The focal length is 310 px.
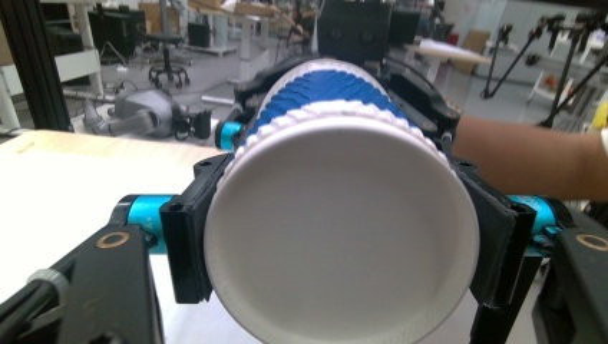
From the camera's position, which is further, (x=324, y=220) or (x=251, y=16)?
(x=251, y=16)

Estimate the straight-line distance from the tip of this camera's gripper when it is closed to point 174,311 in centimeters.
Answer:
23.0

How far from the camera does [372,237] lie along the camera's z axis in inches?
3.02

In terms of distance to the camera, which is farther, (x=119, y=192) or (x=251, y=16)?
(x=251, y=16)

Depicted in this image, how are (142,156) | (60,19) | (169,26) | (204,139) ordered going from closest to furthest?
(142,156) < (204,139) < (60,19) < (169,26)

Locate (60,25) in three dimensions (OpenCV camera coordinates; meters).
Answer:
(-1.818, -1.099, 2.307)

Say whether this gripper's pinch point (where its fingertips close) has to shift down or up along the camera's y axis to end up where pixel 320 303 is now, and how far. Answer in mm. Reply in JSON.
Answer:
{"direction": "down", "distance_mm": 27}

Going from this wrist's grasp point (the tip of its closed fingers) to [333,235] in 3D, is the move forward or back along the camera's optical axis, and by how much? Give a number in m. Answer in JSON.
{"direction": "back", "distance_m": 0.037}

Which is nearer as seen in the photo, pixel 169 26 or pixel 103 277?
pixel 103 277

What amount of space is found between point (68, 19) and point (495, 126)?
10.051ft

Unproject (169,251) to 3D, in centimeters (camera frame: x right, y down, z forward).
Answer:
(-3.4, 2.0, 7.8)

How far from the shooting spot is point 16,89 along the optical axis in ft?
5.668

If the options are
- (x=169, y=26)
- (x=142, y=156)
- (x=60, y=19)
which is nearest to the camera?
(x=142, y=156)

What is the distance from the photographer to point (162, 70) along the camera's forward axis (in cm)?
310.5

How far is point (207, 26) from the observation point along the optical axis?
12.791 ft

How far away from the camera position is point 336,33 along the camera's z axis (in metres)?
0.181

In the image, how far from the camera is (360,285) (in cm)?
8.0

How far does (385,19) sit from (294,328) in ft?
0.529

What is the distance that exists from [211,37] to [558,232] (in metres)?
4.433

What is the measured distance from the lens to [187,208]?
76 millimetres

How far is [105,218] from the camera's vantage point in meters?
0.360

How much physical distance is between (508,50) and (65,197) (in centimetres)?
257.0

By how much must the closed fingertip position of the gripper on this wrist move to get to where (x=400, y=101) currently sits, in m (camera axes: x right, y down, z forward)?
(0.050, -0.051, 0.079)

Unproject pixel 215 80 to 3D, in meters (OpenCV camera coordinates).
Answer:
(-0.927, -0.956, 3.261)

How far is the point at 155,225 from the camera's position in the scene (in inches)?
3.18

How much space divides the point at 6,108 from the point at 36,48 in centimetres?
102.3

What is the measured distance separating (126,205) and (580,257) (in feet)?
0.345
